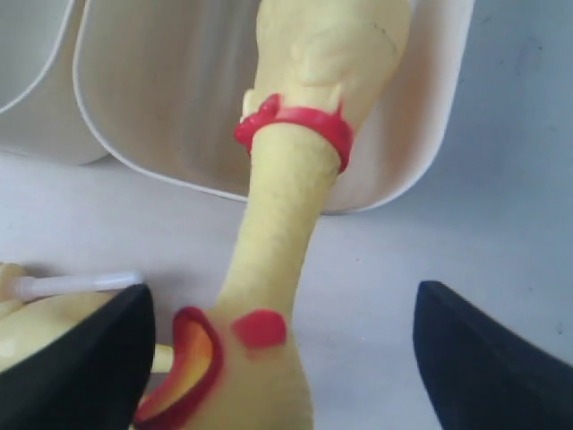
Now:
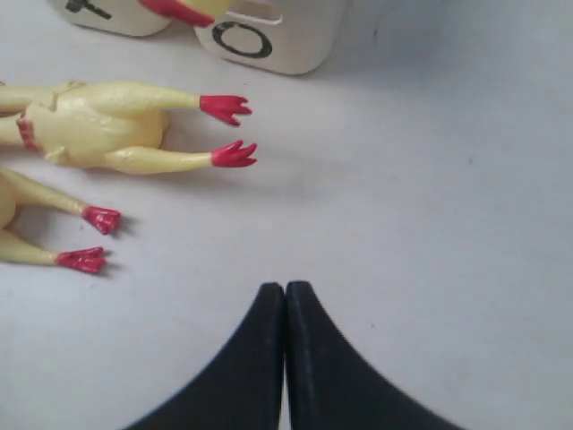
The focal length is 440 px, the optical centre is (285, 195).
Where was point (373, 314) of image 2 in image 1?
out of view
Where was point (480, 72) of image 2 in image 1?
[562, 189]
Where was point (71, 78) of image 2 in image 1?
out of view
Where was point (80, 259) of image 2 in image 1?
out of view
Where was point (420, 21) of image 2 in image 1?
[476, 109]
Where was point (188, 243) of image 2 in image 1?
out of view
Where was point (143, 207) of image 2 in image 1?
out of view
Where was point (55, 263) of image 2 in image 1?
out of view
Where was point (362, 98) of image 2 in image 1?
[404, 243]
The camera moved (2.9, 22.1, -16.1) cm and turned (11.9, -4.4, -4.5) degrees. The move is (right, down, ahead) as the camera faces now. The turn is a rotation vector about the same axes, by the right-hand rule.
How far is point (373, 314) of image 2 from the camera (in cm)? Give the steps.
In image 1: out of view, so can't triangulate
Depth by eye: about 40.5 cm
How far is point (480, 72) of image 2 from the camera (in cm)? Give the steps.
In image 1: (562, 189)
Lens distortion: small
Without the rotation = (562, 189) rotated by (-11.9, 4.4, 4.5) degrees = (615, 309)
Parallax in y = 309 - 72 = 237 px
Pixels from centre = 309 - 195 = 114 px
Depth = (focal length * move down - pixels from centre * move ahead) / parallax = (440 * 22.1 - 114 * (-16.1)) / 237 = (9724 - (-1835.4)) / 237 = 11559.4 / 237 = 48.8 cm
